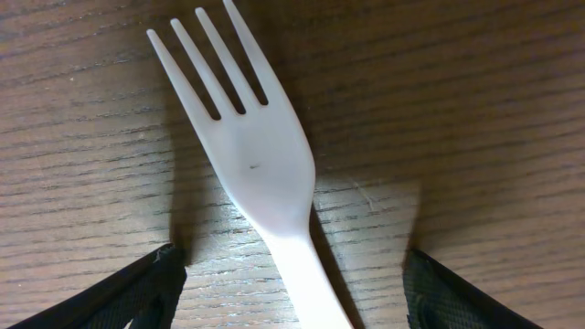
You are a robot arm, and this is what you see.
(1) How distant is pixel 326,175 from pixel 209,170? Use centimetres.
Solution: About 3.3cm
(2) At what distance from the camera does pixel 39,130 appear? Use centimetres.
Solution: About 8.0cm
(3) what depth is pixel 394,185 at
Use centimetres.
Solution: About 8.3cm
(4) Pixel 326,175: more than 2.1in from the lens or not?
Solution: Yes
